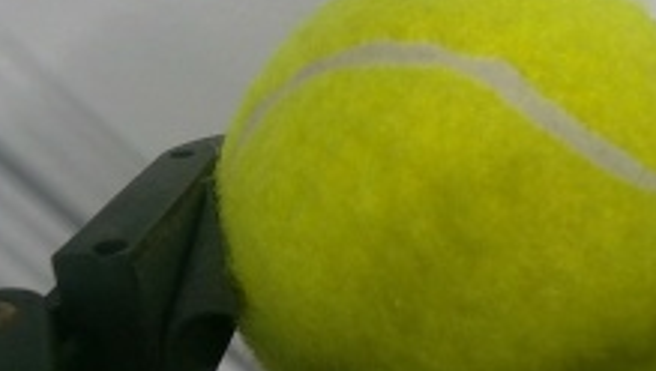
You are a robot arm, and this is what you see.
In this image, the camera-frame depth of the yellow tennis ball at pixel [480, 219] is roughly 2.3 inches.
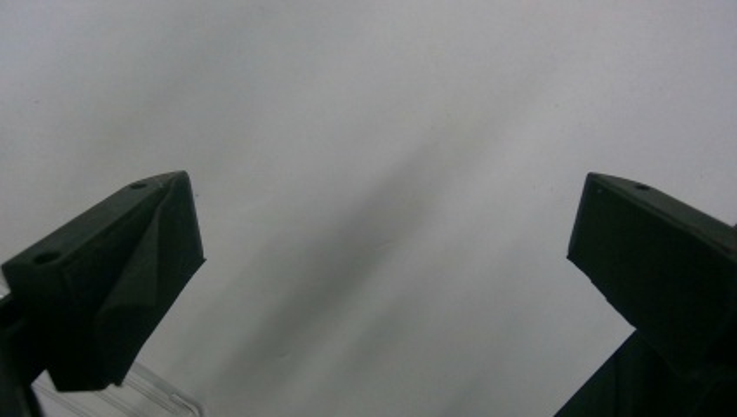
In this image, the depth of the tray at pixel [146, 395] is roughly 5.9 inches.
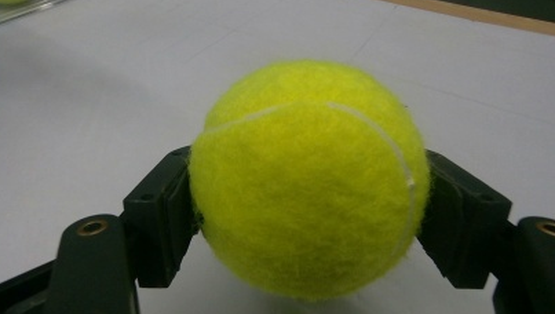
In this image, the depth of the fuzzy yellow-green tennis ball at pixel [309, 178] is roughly 2.0 inches.
